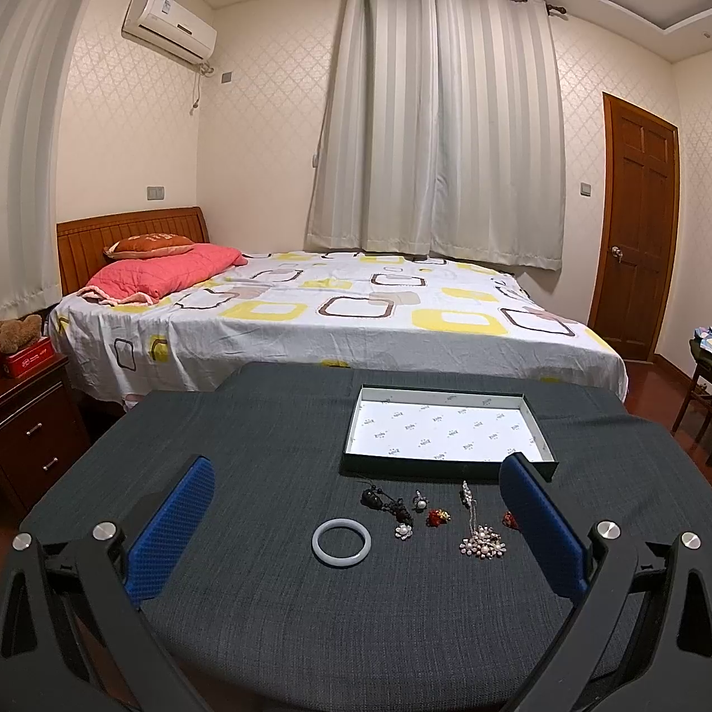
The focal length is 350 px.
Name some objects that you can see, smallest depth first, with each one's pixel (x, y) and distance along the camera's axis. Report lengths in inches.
- silver flower necklace: [483, 542], 14.2 in
- red bead jewelry: [436, 517], 15.7 in
- black cord necklace: [374, 497], 17.0 in
- shallow rectangular box: [393, 432], 22.8 in
- pink blanket: [144, 281], 46.2 in
- orange pillow: [155, 245], 52.4 in

